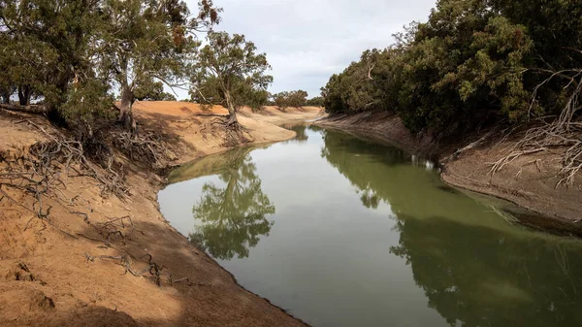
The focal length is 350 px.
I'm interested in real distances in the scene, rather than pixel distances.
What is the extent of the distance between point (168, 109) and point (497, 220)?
3304 centimetres

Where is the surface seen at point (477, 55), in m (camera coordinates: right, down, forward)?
(8.18, -4.72, 15.38)

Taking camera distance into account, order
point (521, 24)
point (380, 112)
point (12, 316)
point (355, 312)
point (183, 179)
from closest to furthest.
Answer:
point (12, 316)
point (355, 312)
point (521, 24)
point (183, 179)
point (380, 112)

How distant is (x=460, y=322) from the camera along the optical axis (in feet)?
21.9

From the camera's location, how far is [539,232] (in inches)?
416

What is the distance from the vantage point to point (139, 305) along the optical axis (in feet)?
16.7

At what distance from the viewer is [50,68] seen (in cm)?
1238

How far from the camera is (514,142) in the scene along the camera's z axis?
52.7ft

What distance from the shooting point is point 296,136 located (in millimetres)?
44156

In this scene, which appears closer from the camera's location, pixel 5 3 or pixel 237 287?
pixel 237 287

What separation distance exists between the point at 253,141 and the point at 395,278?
2968 centimetres

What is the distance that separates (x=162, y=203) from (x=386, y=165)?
1460 centimetres

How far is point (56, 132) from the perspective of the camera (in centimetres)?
1252

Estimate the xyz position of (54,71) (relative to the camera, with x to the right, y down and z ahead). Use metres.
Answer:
(-8.79, -3.43, 13.05)

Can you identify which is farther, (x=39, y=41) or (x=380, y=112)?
(x=380, y=112)

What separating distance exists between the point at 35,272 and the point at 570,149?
1598cm

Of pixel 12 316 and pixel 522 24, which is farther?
pixel 522 24

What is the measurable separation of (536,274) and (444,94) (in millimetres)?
13773

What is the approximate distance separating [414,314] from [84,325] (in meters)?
5.68

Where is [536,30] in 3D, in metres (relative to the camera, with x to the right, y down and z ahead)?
(10.52, -5.68, 15.01)

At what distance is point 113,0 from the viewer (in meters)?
15.8

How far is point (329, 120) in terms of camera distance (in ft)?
226

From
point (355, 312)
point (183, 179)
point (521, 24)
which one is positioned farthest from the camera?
point (183, 179)
